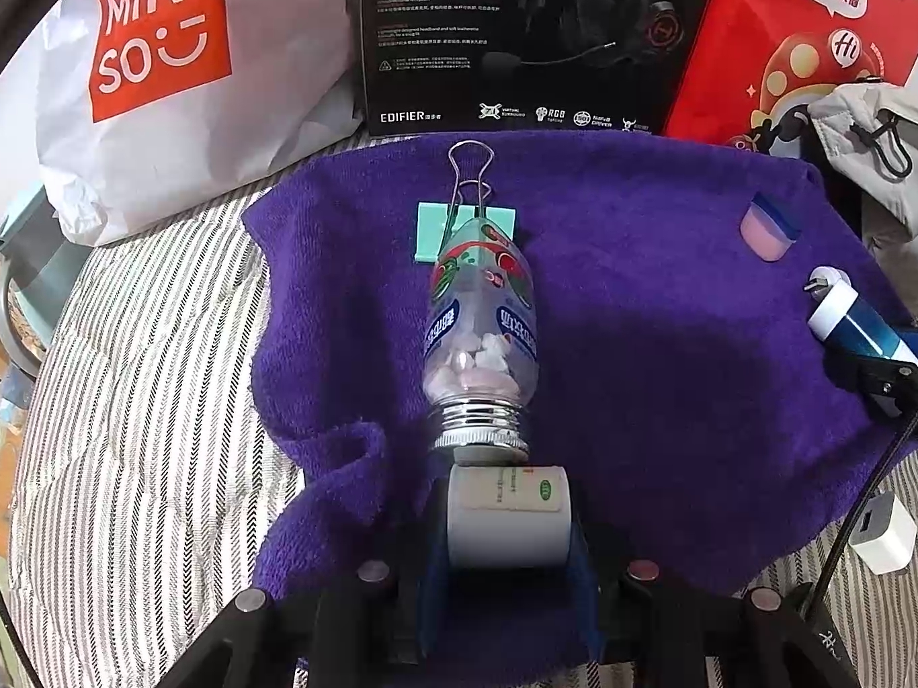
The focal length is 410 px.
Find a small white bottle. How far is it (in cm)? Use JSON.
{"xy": [509, 513], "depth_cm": 9.4}
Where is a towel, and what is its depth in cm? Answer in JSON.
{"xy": [647, 338], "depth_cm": 16.4}
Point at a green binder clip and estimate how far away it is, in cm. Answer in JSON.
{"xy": [431, 228], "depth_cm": 16.2}
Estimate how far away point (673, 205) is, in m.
0.214
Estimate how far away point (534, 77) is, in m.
0.205
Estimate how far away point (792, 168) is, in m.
0.215
